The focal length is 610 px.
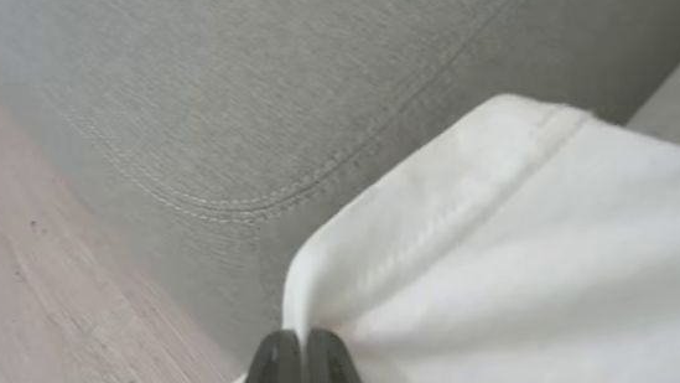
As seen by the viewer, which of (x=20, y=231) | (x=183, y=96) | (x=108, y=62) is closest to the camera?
(x=183, y=96)

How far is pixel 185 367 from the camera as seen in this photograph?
2.055 feet

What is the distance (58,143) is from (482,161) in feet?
1.039

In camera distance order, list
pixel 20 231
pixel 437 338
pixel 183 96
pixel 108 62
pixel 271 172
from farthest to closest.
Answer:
pixel 20 231, pixel 108 62, pixel 183 96, pixel 271 172, pixel 437 338

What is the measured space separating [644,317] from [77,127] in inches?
12.73

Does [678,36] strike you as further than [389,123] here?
Yes

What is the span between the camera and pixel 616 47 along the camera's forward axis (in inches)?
12.57

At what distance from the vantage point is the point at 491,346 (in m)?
0.132

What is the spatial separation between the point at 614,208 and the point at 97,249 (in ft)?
2.435

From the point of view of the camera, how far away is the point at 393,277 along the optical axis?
13.9cm

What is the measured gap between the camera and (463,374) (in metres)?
0.130

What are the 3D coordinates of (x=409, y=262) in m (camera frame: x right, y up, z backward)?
(0.016, -0.016, -0.141)

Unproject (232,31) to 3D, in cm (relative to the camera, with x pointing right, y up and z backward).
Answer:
(-5.4, 7.8, -31.4)

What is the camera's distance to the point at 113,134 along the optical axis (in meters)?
0.336

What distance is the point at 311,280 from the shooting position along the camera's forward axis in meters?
0.136

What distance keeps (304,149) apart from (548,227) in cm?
15.2

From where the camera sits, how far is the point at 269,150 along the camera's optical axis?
28.1cm

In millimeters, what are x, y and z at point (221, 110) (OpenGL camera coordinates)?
(-57, 38, -297)

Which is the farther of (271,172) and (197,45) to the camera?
(197,45)

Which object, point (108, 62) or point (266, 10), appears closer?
point (266, 10)

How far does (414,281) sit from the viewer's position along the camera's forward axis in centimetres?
13.9

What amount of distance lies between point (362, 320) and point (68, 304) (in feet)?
2.317

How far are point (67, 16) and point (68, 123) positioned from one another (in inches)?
2.99
